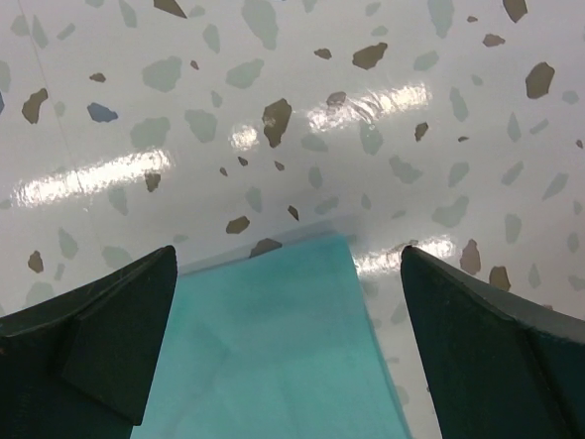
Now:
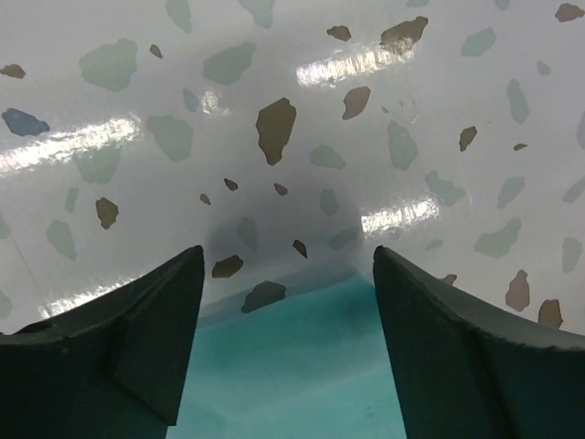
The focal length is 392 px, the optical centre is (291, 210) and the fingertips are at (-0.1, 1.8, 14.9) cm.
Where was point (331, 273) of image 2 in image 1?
[317, 233]
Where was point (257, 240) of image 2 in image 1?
[261, 205]
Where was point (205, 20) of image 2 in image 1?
[229, 44]
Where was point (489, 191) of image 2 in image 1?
[440, 173]
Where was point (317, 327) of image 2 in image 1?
[305, 275]
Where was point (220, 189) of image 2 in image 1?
[235, 165]
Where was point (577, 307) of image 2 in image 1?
[522, 274]
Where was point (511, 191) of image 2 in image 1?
[458, 174]
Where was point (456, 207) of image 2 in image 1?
[415, 185]
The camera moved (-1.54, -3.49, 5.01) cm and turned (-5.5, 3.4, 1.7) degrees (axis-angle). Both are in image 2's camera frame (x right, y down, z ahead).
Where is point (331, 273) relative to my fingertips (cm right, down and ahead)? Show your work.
In image 1: (317, 233)
Lens distortion: small
Corrected for the turn = (317, 233) rotated by (5.5, -3.4, -1.7) degrees = (294, 195)
Disparity in y = 195 - 273 = -78 px
Pixels from centre = 195 - 210 = -15 px
Depth = (focal length * move down - pixels from centre * move ahead) / disparity = (392 * (-3.49) - (-15) * 5.01) / (-78) = (-1368.08 - (-75.15)) / (-78) = -1292.93 / (-78) = 16.6 cm
Right of the camera = (x - centre x) * depth / focal length = (331 - 291) * 16.6 / 392 = 1.7 cm
Down from the camera = (y - centre y) * depth / focal length = (273 - 210) * 16.6 / 392 = 2.7 cm
From the fingertips = (right, down, depth) - fingertips = (1.7, 2.7, 16.6) - (-0.1, 1.8, 14.9) = (1.8, 0.9, 1.7) cm
Between the fingers? maybe
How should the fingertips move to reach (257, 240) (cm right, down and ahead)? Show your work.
In image 1: (261, 205)
Lens distortion: small
Corrected for the turn = (261, 205) rotated by (5.5, -3.4, -1.7) degrees = (237, 168)
Disparity in y = 168 - 240 = -72 px
Pixels from centre = 168 - 210 = -42 px
Depth = (focal length * move down - pixels from centre * move ahead) / disparity = (392 * (-3.49) - (-42) * 5.01) / (-72) = (-1368.08 - (-210.42)) / (-72) = -1157.66 / (-72) = 16.1 cm
Right of the camera = (x - centre x) * depth / focal length = (257 - 291) * 16.1 / 392 = -1.4 cm
Down from the camera = (y - centre y) * depth / focal length = (240 - 210) * 16.1 / 392 = 1.2 cm
From the fingertips = (right, down, depth) - fingertips = (-1.4, 1.2, 16.1) - (-0.1, 1.8, 14.9) = (-1.3, -0.6, 1.2) cm
Between the fingers? maybe
